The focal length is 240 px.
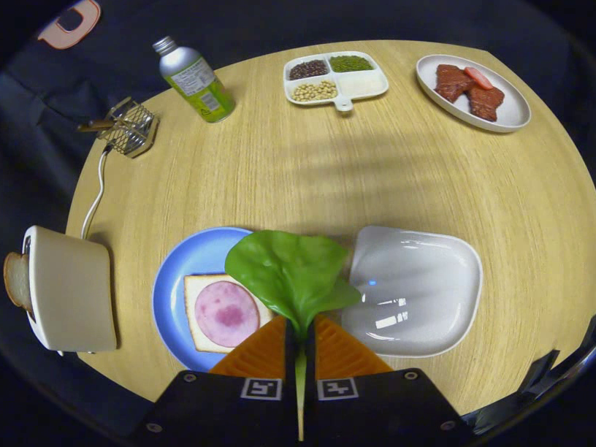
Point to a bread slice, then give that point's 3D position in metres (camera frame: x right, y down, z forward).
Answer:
(193,288), at (-0.120, 0.085, 0.247)

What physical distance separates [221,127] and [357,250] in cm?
30.2

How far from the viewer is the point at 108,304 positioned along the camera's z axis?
0.280 m

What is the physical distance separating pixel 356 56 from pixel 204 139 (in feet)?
1.073

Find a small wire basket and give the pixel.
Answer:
[128,129]

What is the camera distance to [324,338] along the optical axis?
0.111 m

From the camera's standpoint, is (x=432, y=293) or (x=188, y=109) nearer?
(x=432, y=293)

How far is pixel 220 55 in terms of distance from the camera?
46.0 centimetres

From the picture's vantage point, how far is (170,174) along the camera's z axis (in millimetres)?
344

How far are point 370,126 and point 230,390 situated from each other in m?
0.328

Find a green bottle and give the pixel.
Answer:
(196,82)

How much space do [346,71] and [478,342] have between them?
1.549ft

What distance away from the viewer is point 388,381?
2.53 inches

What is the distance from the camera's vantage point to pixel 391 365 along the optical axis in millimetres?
193

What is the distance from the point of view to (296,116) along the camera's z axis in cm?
31.6

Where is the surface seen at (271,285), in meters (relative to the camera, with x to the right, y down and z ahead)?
(-0.016, 0.043, 0.142)

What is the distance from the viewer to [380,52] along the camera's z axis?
33.2 cm

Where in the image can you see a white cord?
(101, 179)

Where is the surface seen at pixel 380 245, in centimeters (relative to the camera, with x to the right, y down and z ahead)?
(8.2, 2.5, 22.9)

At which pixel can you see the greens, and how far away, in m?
(291, 275), 0.147 m

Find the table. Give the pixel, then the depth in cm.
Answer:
[303, 166], 28.8 cm

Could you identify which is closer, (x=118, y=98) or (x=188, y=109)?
(x=188, y=109)

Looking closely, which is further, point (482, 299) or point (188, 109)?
point (188, 109)
